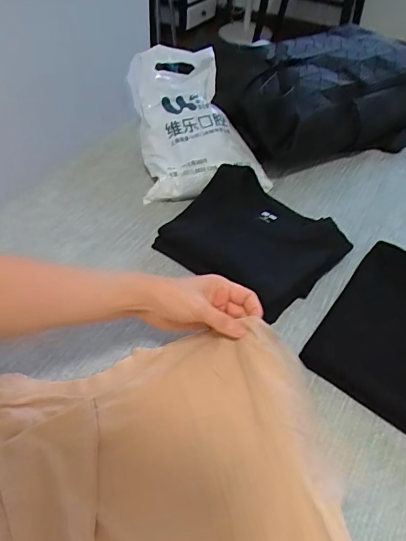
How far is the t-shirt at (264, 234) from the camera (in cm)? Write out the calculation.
Endpoints: (192, 201), (316, 282)
Real size ≈ 22.3 cm
Size in pixels = √((316 − 192)² + (282 − 201)²) = 148 px
Focal length ≈ 410 px
Depth = focal length × real size / size in pixels = 410 × 22.3 / 148 = 61.8 cm
